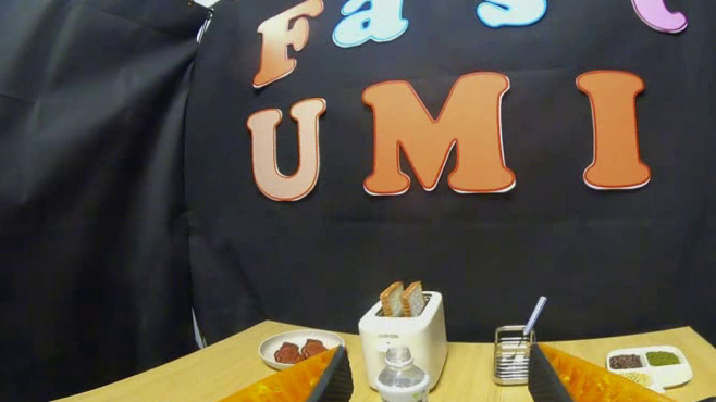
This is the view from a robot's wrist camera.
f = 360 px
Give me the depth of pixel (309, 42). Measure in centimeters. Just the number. 99.2
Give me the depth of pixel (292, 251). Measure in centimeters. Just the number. 98.0
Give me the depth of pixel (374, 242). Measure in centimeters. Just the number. 84.1
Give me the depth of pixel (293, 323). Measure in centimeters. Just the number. 99.9
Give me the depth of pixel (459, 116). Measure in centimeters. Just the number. 73.8
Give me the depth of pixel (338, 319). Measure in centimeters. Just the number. 91.6
